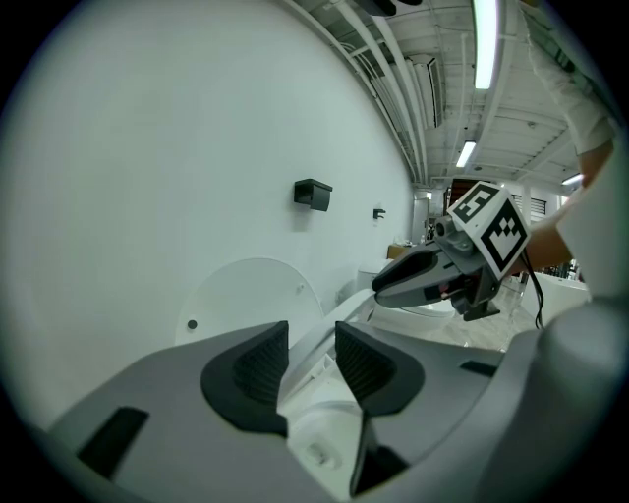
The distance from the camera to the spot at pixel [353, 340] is 0.08 meters.
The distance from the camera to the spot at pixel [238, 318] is 0.25 meters.
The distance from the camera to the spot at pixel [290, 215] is 0.67 meters.
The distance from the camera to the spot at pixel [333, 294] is 1.08 meters.
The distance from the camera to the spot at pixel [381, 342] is 0.07 meters.
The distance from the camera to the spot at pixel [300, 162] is 0.66 meters.
